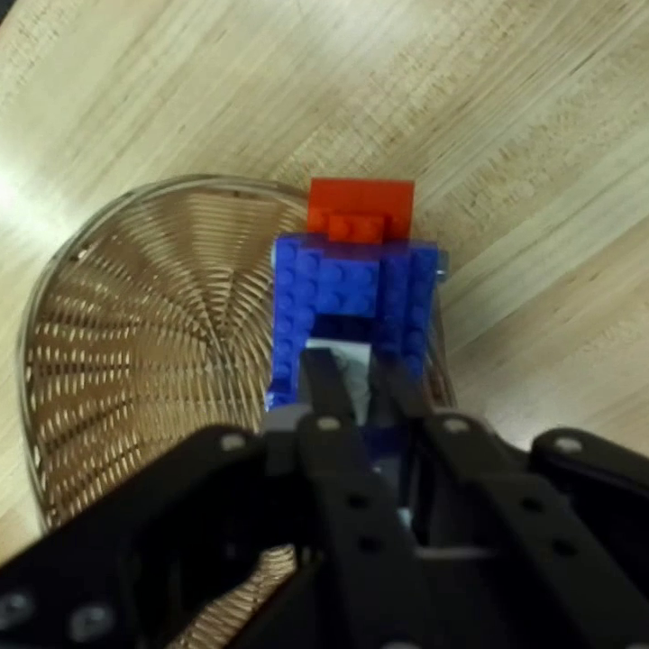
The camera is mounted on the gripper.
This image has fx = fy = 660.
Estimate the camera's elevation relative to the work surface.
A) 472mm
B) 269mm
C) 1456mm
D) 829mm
B
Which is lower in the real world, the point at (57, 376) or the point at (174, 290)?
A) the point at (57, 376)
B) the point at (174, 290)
B
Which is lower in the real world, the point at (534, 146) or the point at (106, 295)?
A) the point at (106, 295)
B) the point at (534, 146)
B
